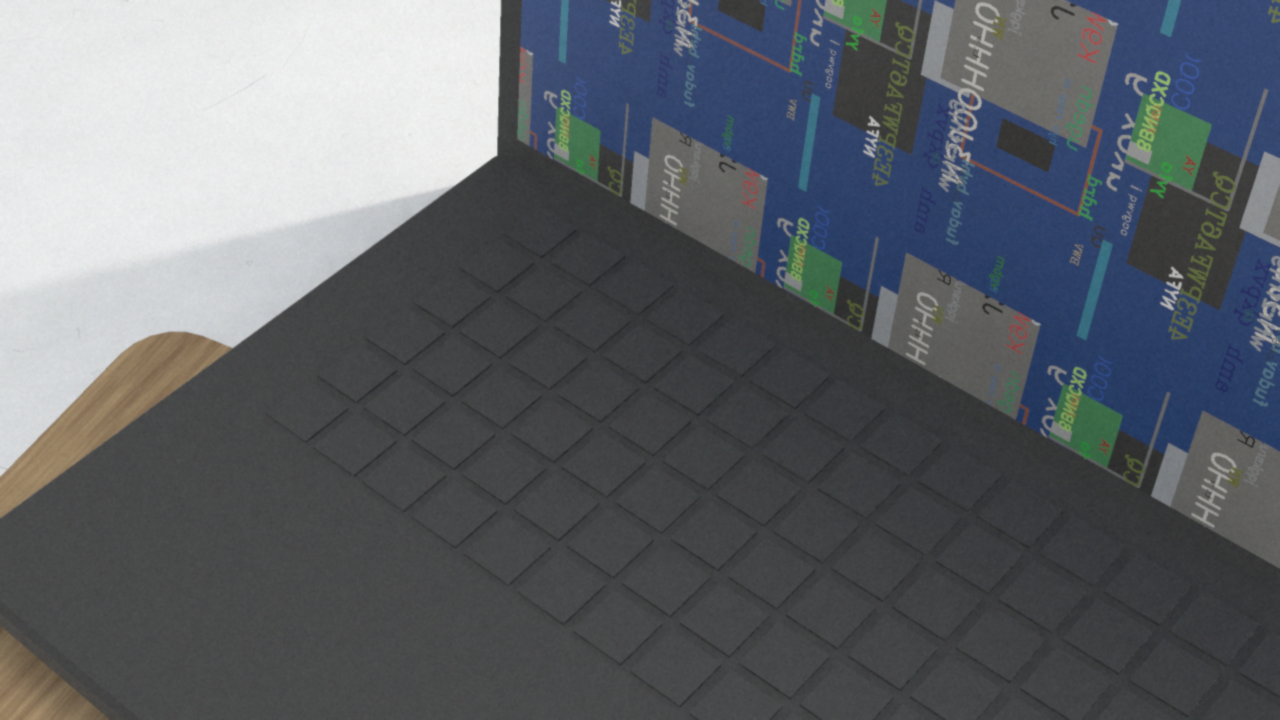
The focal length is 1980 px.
How far from the camera would you say the surface at x=740, y=131 is?
0.548 m.

is the laptop near x=741, y=396 closer than 0.73 m to the camera
Reply YES or NO.
YES.

I need the actual distance from the laptop near x=741, y=396 to the surface at x=1189, y=458, not the on-screen one.
0.122 m.

Can you estimate how far the surface at x=740, y=131 is from the surface at x=127, y=629?
0.210 m.

What is the distance between the surface at x=602, y=53 and the surface at x=911, y=384, measured point to point?
0.130 m.

Is the surface at x=911, y=384 less than 1 m out from the lens? Reply YES or NO.
YES.

At what distance from the camera does the surface at x=1189, y=458 appear?
0.498 m.

